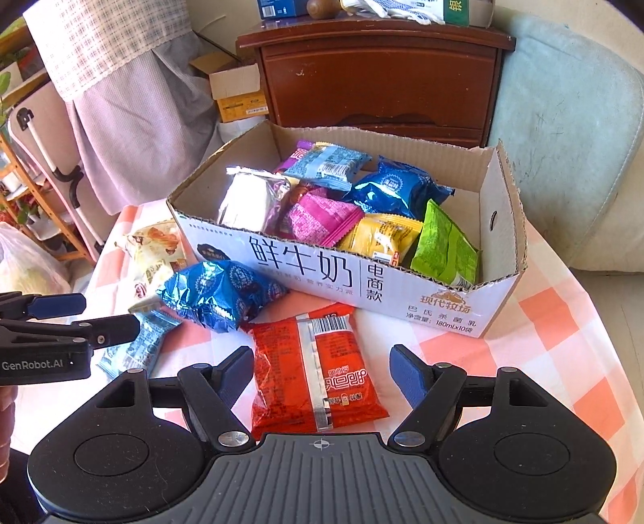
What's the z-distance of the surface at (132, 129) from the camera? Report lengths in centimetres. Use a full sentence.
The distance between the camera and the surface at (132, 129) comes out to 50.2 cm.
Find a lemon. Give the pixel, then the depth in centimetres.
I can't see the lemon here.
Work out how far the surface at (478, 198) is from the camera's viewpoint. Report lengths in centimetres. Use a full sentence.
The surface at (478, 198) appears at a camera distance of 30.7 cm.
Give a pixel on any box, and its distance along the optical axis in centimetres.
(362, 278), 20.8 cm
